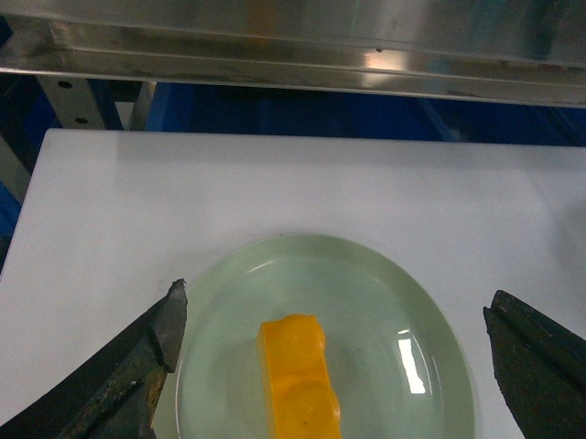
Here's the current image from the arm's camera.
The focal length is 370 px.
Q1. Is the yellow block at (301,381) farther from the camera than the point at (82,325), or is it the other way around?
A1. point at (82,325)

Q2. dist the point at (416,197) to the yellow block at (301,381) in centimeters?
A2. 19.6

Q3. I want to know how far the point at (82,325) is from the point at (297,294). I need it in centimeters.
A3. 12.8

